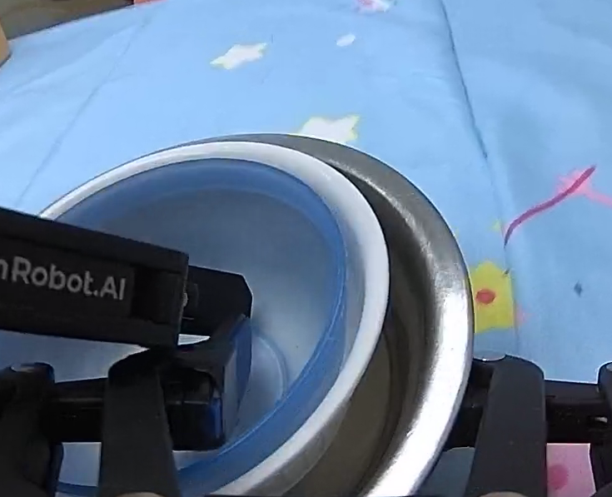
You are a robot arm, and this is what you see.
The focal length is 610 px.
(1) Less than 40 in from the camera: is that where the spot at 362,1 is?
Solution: yes
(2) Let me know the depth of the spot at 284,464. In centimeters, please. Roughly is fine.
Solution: 9 cm
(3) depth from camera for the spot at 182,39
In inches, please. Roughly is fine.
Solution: 18 in
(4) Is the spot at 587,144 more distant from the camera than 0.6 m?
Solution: no
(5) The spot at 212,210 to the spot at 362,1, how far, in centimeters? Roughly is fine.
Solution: 31 cm
